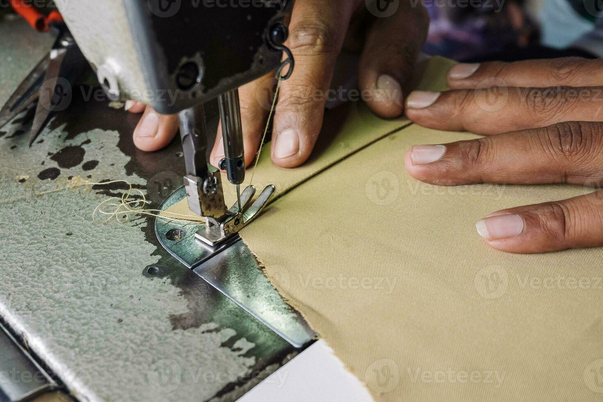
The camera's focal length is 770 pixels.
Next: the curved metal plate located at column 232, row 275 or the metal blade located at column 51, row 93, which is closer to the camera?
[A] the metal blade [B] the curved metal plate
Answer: [B] the curved metal plate
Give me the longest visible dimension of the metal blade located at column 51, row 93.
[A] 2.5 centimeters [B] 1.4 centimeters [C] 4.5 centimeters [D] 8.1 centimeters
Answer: [C] 4.5 centimeters
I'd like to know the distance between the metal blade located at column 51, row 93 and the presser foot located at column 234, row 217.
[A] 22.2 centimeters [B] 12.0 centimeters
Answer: [B] 12.0 centimeters
